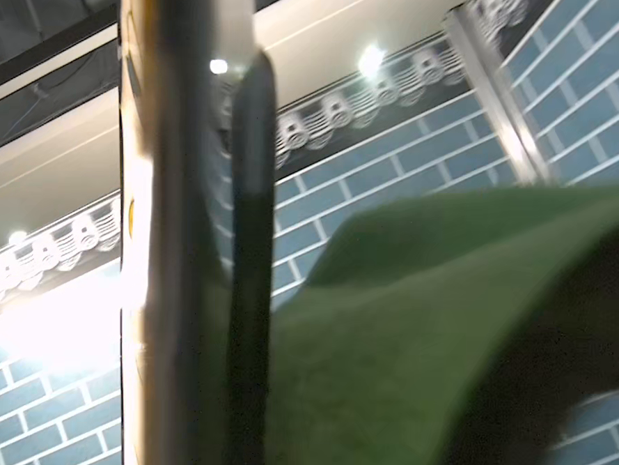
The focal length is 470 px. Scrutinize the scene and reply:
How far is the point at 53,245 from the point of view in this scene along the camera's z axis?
739 millimetres

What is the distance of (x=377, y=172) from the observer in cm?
79.5

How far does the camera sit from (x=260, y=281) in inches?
2.65

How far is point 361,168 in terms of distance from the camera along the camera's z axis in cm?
79.2

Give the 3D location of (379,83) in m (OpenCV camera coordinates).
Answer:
(0.097, -0.210, 0.808)

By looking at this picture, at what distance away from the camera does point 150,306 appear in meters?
0.060

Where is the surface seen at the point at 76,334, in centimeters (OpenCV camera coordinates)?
(-38.8, 15.9, 71.2)

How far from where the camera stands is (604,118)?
68.8cm

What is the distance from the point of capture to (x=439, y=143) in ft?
2.663

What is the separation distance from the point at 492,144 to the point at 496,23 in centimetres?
15.7

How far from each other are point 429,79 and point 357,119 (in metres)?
0.121

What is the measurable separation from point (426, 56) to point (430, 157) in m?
0.146

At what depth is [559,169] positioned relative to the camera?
2.595ft

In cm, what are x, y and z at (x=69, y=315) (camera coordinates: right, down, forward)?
(-40.4, 12.9, 71.8)

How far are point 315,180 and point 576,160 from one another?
13.73 inches

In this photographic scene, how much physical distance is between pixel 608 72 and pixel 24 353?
887 mm

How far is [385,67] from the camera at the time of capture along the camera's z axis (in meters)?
0.812
